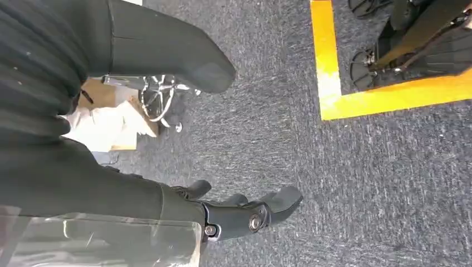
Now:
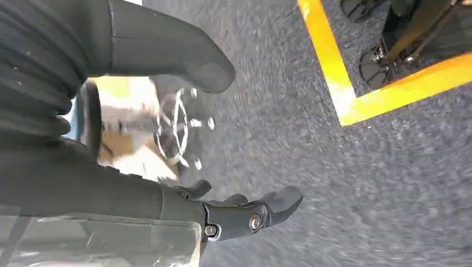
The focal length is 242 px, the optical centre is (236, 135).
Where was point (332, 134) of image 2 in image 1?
[311, 125]
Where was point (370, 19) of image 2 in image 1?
[373, 18]
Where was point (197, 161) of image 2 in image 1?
[178, 125]
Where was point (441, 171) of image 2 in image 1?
[398, 178]
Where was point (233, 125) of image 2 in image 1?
[219, 96]
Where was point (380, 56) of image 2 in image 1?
[372, 60]
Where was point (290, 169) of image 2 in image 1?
[265, 150]
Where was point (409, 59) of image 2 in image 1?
[397, 69]
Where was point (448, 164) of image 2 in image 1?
[405, 173]
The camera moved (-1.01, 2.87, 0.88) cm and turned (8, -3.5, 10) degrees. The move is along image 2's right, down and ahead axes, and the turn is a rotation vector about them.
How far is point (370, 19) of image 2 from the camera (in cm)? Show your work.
Match in image 1: (373, 18)
Lens distortion: small
With the camera's turn undone = (373, 18) rotated by (-8, 3.5, -10) degrees = (365, 32)
Shift in y = 32 − 19 = 13 px
Pixels from centre = 32 − 135 = -103 px
Depth = (focal length × move down − pixels from centre × move ahead) / shift = (242 × 2.87 − (-103) × 0.88) / 13 = (694.54 − (-90.64)) / 13 = 785.18 / 13 = 60.4 cm
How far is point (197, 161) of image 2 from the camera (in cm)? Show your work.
Match in image 1: (178, 125)
Lens distortion: small
With the camera's turn undone = (178, 125) rotated by (-8, 3.5, -10) degrees = (195, 168)
Shift in y = 168 − 161 = 7 px, too small to triangulate
Depth ≈ 111.4 cm
